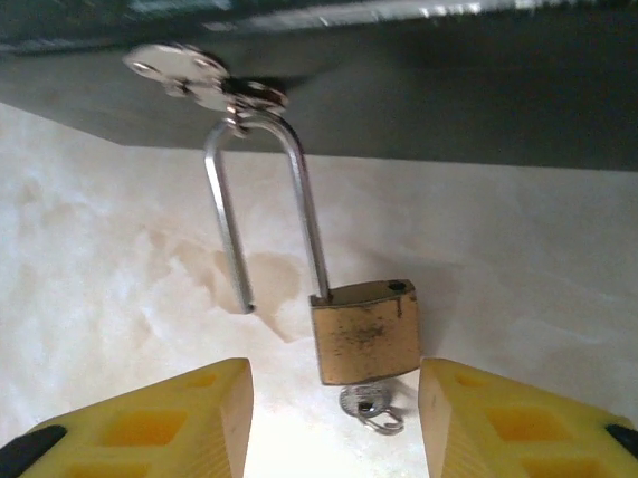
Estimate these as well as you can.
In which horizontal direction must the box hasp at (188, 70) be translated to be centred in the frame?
Right
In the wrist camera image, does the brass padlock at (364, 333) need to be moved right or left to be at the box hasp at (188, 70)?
Left
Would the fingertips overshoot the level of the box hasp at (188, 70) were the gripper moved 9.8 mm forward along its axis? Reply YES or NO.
NO
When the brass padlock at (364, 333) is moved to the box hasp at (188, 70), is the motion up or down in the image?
Up
